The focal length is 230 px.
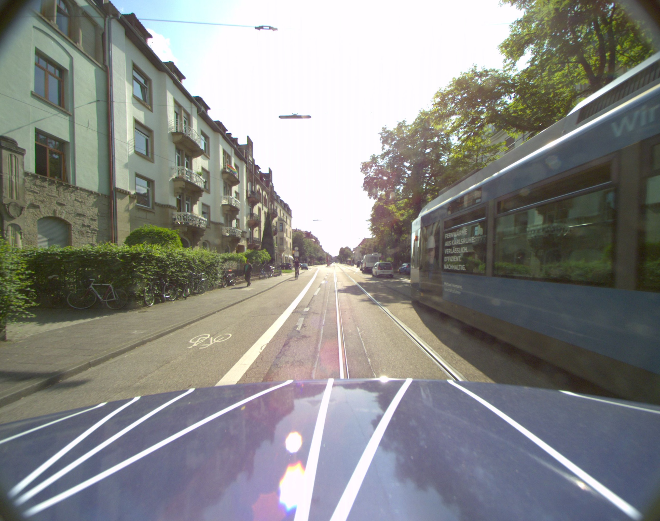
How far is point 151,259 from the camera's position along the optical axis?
818cm

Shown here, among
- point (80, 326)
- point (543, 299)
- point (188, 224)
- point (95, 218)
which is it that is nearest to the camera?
point (543, 299)

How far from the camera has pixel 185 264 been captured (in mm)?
10040

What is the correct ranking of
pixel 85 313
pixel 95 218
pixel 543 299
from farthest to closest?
pixel 95 218, pixel 85 313, pixel 543 299

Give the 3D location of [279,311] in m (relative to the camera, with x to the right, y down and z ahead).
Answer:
(-1.79, 1.69, 8.06)

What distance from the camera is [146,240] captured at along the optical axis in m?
10.1

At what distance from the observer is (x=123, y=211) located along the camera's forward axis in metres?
13.6

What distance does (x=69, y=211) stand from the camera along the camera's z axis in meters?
11.0

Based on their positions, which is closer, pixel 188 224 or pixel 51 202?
pixel 51 202

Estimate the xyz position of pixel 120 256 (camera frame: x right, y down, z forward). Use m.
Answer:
(-6.89, -0.23, 7.58)

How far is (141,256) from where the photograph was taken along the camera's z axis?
7988mm

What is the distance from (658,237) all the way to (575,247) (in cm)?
296

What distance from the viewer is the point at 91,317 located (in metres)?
6.96

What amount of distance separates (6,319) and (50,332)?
1.34 meters

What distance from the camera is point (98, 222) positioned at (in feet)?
40.4

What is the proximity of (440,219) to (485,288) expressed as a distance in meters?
2.29

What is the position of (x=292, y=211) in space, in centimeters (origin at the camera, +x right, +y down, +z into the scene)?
(-1170, -1563, 6992)

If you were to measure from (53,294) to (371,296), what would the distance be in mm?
11134

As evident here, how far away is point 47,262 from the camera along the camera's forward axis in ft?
24.8

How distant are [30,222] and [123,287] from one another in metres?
6.46

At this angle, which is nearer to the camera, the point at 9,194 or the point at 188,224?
the point at 9,194

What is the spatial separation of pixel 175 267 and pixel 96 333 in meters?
4.24
